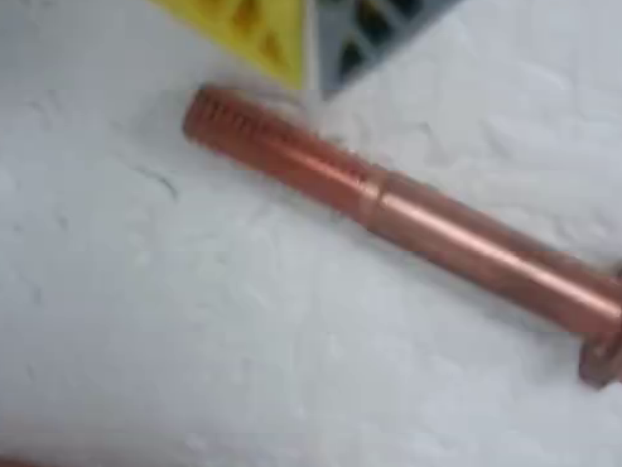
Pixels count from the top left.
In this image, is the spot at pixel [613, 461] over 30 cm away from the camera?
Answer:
No.
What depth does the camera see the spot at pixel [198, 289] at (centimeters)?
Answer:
Approximately 14.7 cm.
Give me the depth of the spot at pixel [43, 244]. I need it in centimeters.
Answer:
Approximately 15.1 cm.
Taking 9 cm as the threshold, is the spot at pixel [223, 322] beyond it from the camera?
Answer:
Yes.
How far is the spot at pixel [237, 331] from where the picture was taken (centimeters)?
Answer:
Approximately 14.7 cm.
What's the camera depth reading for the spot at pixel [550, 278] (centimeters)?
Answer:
Approximately 13.9 cm.
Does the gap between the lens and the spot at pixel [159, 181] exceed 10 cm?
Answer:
Yes.
